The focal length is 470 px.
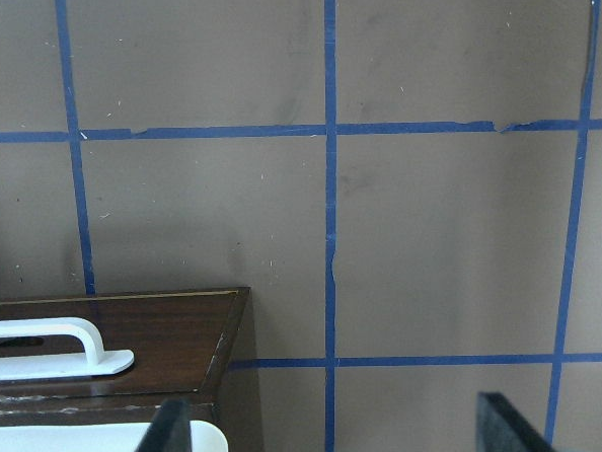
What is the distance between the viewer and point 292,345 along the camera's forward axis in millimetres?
490

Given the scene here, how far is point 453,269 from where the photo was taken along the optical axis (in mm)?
475

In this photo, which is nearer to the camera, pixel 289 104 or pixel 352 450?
pixel 289 104

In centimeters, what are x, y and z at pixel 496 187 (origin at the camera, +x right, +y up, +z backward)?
(18.9, 3.7, -45.9)

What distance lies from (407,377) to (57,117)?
1.433ft

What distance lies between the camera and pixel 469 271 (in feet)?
1.562

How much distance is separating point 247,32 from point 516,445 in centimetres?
40.0

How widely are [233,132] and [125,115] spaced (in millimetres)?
103

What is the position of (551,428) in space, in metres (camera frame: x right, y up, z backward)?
(0.274, -0.221, -0.512)

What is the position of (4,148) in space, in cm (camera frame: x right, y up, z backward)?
(-28.4, 7.4, -44.7)

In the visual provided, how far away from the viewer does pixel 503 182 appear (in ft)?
1.505

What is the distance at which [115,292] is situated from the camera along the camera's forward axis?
477mm

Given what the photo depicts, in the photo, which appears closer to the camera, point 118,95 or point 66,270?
point 118,95

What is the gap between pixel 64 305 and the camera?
1.484 feet

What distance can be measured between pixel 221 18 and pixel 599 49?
1.135 feet

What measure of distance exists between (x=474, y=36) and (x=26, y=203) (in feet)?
1.486

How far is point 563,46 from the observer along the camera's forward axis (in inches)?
17.10

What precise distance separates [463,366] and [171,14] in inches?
17.73

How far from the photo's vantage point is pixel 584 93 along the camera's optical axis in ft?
1.453

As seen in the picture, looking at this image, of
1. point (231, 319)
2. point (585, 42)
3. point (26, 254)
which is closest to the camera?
point (231, 319)

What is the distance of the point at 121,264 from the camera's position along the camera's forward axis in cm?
47.1

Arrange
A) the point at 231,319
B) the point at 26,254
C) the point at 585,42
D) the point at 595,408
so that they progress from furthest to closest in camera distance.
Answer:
the point at 595,408
the point at 26,254
the point at 585,42
the point at 231,319
